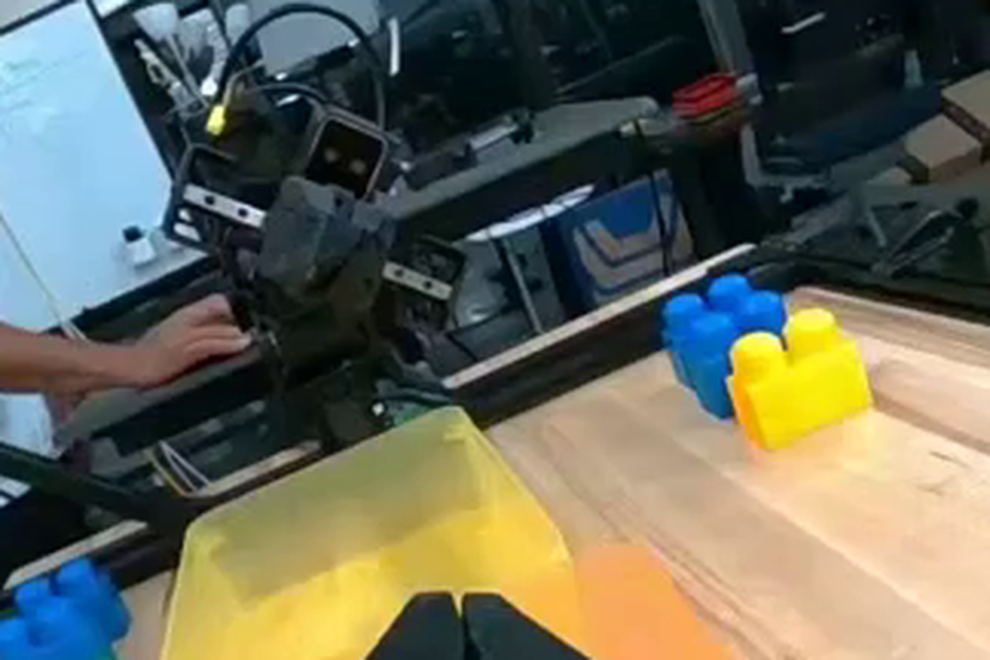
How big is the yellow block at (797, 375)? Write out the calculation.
Actual span ≈ 6.9 cm
Edge pixels: (734, 404), (857, 349)
Span in the image = √((857 − 734)² + (404 − 349)²) = 135 px
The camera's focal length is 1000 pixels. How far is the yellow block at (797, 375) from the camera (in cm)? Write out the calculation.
Distance from the camera = focal length × actual span / span in the image = 1000 × 6.9 / 135 = 51.1 cm
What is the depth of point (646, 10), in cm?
379.7
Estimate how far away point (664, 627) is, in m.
0.331
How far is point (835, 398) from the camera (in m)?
0.533
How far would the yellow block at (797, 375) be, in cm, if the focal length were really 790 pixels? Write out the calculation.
Distance from the camera = focal length × actual span / span in the image = 790 × 6.9 / 135 = 40.4 cm
